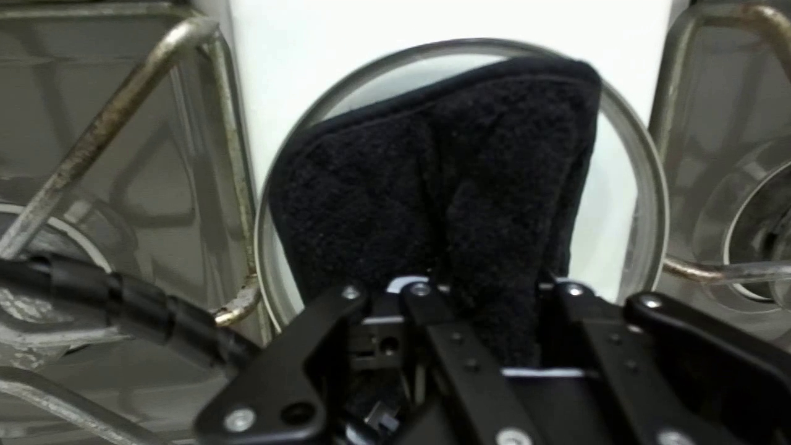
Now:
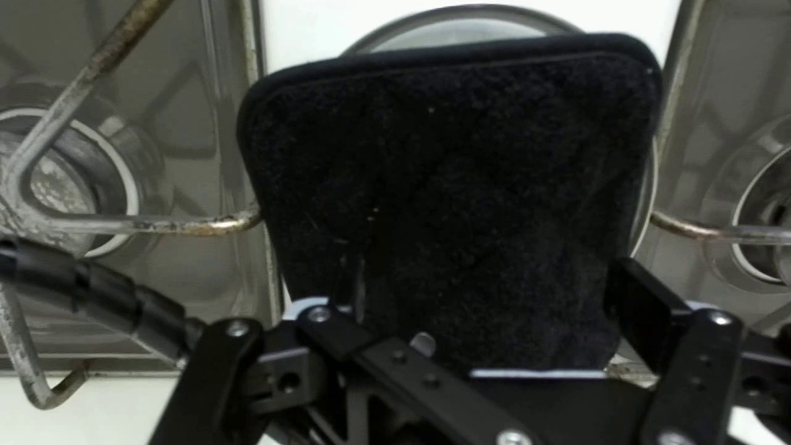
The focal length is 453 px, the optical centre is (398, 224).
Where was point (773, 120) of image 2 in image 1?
[756, 147]
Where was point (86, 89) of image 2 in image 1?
[55, 198]
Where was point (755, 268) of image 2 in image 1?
[748, 290]
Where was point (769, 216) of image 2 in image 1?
[760, 243]
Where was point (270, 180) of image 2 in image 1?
moved
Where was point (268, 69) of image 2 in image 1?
[251, 146]
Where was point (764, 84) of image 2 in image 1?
[745, 116]
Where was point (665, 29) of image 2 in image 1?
[653, 77]
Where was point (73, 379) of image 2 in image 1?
out of view
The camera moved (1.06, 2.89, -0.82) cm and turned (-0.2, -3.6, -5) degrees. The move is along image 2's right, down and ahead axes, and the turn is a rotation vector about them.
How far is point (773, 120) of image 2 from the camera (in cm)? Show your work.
Same point in image 1: (756, 147)
Lens distortion: small
Corrected for the turn = (756, 147) rotated by (0.2, 3.6, 5) degrees = (811, 176)
Disparity in y = 176 − 120 = 56 px
Pixels from centre = 176 − 224 = -48 px
Depth = (focal length × move down − pixels from centre × move ahead) / disparity = (453 × 2.89 − (-48) × (-0.82)) / 56 = (1309.17 − 39.36) / 56 = 1269.81 / 56 = 22.7 cm
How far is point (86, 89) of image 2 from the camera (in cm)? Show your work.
Same point in image 1: (55, 198)
Lens distortion: small
Corrected for the turn = (55, 198) rotated by (0.2, 3.6, 5) degrees = (101, 170)
Disparity in y = 170 − 89 = 81 px
Pixels from centre = 170 − 224 = -54 px
Depth = (focal length × move down − pixels from centre × move ahead) / disparity = (453 × 2.89 − (-54) × (-0.82)) / 81 = (1309.17 − 44.28) / 81 = 1264.89 / 81 = 15.6 cm
